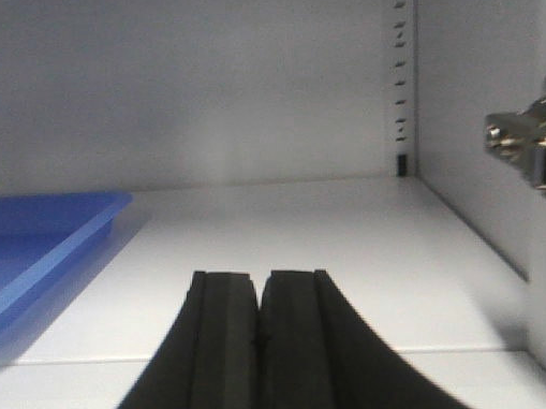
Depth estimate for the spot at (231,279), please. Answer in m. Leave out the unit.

0.115

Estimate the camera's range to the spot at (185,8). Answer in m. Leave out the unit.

0.557

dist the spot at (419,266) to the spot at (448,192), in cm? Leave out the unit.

15.9

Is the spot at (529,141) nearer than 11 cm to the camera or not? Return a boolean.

false

